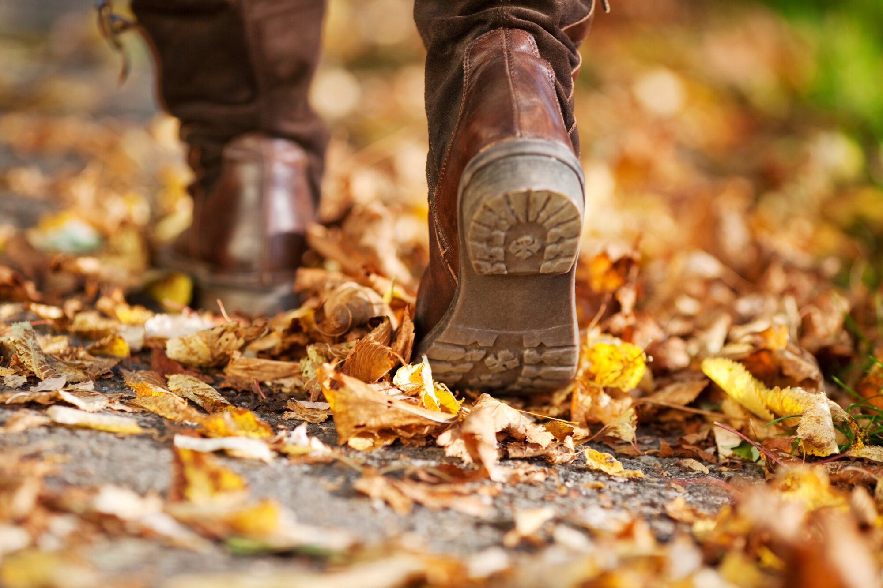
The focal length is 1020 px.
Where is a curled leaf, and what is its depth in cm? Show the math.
Location: (778, 403)
Endpoints: (702, 361), (834, 435)
Size in pixels = sqrt((834 - 702)^2 + (435 - 361)^2) = 151 px
True size ≈ 9.9 cm
Distance = focal length * true size / size in pixels = 1020 * 9.9 / 151 = 66.9 cm
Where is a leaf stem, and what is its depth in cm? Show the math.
Location: (750, 441)
Endpoints: (714, 421), (786, 466)
Size in pixels = sqrt((786 - 714)^2 + (466 - 421)^2) = 85 px
True size ≈ 5.5 cm
Distance = focal length * true size / size in pixels = 1020 * 5.5 / 85 = 66.0 cm
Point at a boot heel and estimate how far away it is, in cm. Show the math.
Location: (522, 208)
Endpoints: (513, 274), (532, 140)
Size in pixels = sqrt((532 - 513)^2 + (274 - 140)^2) = 135 px
True size ≈ 7.6 cm
Distance = focal length * true size / size in pixels = 1020 * 7.6 / 135 = 57.4 cm
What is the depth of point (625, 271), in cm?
81.3
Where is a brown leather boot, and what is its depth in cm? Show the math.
Location: (505, 230)
Endpoints: (497, 386), (510, 28)
Size in pixels = sqrt((510 - 497)^2 + (386 - 28)^2) = 358 px
True size ≈ 21.5 cm
Distance = focal length * true size / size in pixels = 1020 * 21.5 / 358 = 61.3 cm
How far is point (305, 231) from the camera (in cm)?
85.4
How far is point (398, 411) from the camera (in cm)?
59.8
